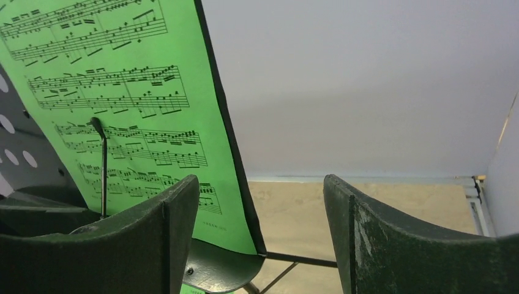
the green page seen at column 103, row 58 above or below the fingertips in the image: Above.
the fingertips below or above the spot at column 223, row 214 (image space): Above.
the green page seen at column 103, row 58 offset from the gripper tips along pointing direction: 2.8 in.
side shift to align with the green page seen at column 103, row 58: Left: 4.0 in.
